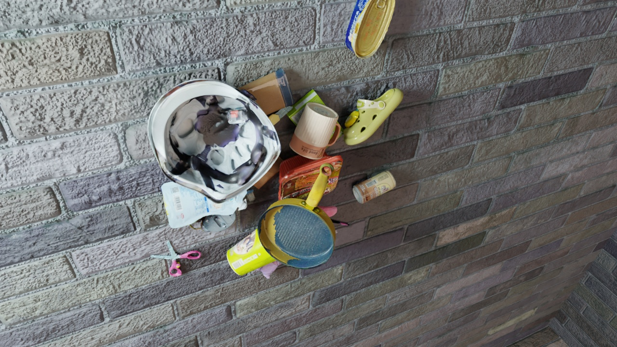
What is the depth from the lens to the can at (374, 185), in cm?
128.6
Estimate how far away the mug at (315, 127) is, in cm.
101.6
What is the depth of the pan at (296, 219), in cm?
103.6
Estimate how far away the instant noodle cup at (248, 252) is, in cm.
120.8
